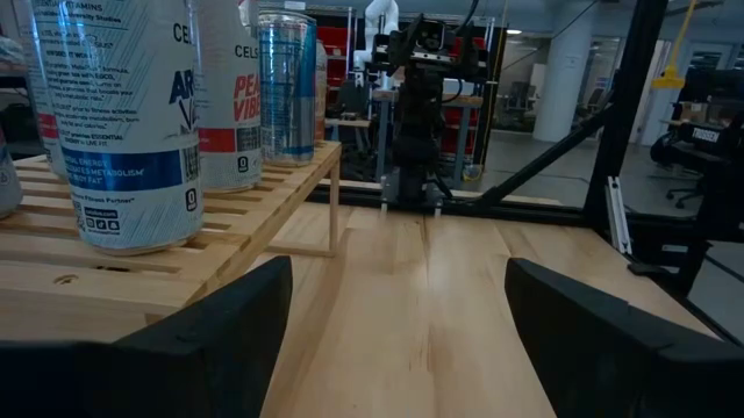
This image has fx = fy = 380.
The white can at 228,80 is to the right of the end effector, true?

No

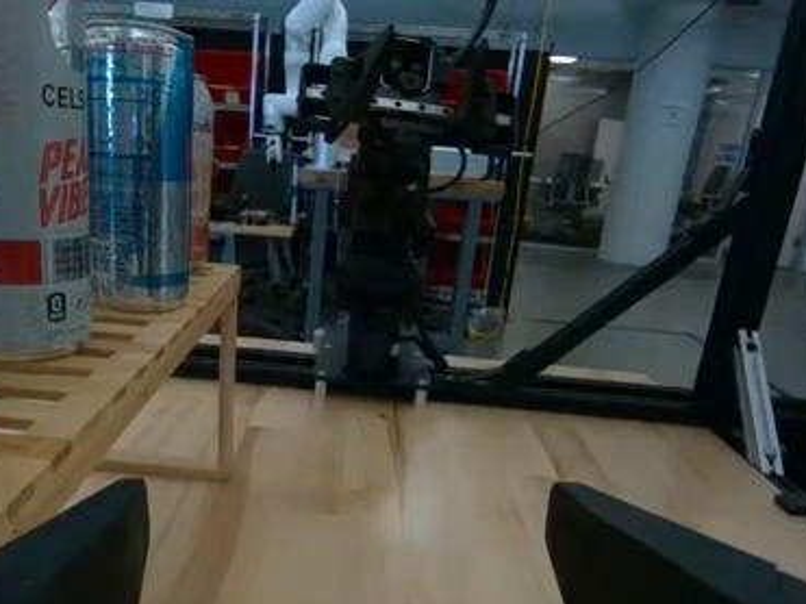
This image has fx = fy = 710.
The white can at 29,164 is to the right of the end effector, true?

No

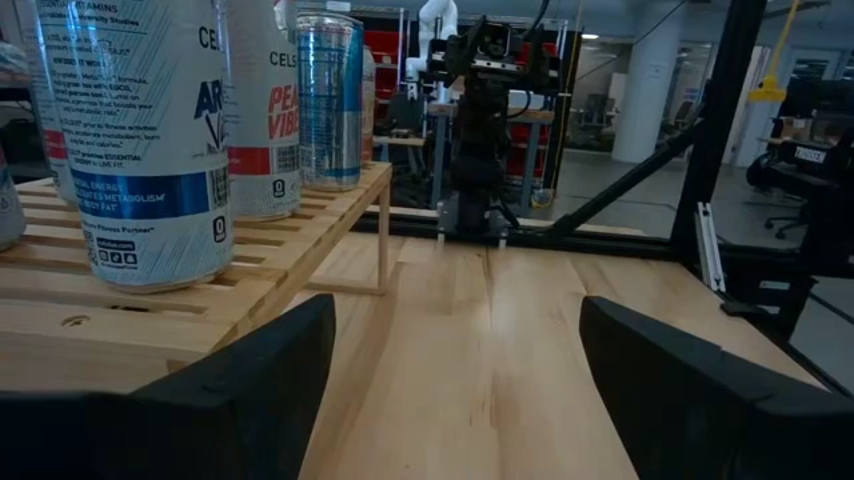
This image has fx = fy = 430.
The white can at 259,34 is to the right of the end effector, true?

No

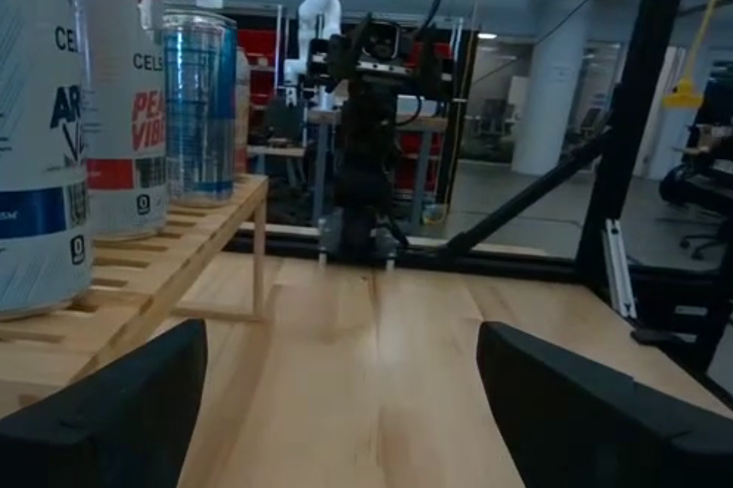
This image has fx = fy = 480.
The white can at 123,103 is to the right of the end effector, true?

No

